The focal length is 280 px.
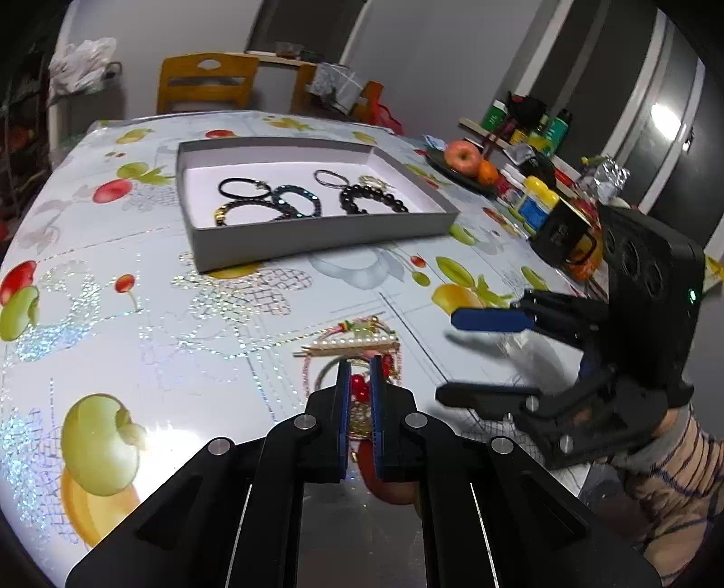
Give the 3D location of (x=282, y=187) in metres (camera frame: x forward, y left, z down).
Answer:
(0.273, 0.086, -0.119)

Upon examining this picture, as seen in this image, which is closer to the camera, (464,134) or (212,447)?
(212,447)

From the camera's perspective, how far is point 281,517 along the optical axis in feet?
0.145

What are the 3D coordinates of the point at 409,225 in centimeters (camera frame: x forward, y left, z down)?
(27.3, -4.8, -7.5)

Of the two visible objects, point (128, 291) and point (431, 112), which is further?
point (431, 112)

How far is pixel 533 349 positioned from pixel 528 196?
1.484 feet

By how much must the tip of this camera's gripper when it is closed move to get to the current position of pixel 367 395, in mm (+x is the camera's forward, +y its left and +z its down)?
(24, -3, 21)

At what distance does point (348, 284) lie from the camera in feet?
0.712

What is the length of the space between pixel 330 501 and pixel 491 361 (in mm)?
167

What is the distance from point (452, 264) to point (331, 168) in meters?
0.215

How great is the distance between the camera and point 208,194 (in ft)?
0.769

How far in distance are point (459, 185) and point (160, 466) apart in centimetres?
65.3

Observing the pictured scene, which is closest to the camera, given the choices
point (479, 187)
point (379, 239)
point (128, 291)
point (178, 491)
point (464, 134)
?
point (178, 491)

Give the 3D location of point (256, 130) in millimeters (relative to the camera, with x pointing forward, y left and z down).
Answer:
(414, 193, -308)

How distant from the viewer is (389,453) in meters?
0.071

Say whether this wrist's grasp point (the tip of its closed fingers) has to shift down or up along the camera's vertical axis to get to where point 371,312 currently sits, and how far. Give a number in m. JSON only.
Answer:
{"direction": "up", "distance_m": 0.025}

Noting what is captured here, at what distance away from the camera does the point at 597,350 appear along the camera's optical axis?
12.5 centimetres

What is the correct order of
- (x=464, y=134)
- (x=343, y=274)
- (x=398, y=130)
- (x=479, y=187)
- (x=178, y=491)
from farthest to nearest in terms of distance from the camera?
(x=398, y=130), (x=464, y=134), (x=479, y=187), (x=343, y=274), (x=178, y=491)

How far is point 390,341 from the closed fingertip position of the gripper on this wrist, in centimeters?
6.4

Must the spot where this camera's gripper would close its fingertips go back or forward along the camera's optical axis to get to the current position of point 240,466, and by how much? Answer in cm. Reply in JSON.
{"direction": "back", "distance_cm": 6.5}

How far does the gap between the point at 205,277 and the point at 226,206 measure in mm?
86

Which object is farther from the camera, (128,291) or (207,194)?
(207,194)

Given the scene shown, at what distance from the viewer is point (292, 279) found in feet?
0.656

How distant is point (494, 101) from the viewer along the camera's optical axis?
2.886 feet

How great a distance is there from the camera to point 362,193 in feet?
1.074

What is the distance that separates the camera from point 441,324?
0.222 metres

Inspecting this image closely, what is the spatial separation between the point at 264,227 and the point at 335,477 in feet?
0.521
